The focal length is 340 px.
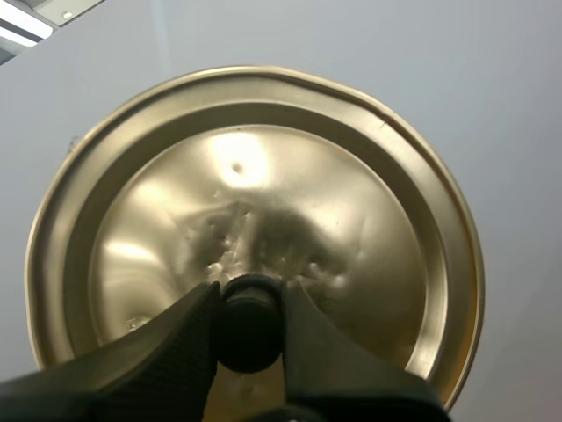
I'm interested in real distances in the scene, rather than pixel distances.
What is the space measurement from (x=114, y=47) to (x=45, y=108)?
0.08 metres

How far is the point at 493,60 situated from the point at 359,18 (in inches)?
5.04

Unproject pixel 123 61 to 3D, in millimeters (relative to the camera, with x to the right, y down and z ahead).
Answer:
(-139, -125, 293)

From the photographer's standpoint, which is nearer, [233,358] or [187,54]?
[233,358]

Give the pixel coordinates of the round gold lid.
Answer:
[264,176]

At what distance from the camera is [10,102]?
0.946 ft

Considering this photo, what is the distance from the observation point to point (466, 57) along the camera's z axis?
1.010 feet

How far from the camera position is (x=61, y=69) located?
288 mm

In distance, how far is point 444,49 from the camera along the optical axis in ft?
1.01

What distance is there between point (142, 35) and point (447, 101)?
275 millimetres

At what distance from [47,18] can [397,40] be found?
858 millimetres

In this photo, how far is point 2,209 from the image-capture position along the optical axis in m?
0.29

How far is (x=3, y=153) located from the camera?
11.49 inches

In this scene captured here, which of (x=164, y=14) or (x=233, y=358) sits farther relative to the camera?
(x=164, y=14)

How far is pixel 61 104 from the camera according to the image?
292 mm

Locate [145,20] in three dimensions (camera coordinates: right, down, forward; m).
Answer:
(-0.120, -0.159, 0.291)

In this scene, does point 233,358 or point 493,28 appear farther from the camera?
point 493,28

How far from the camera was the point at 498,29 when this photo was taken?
1.010 feet
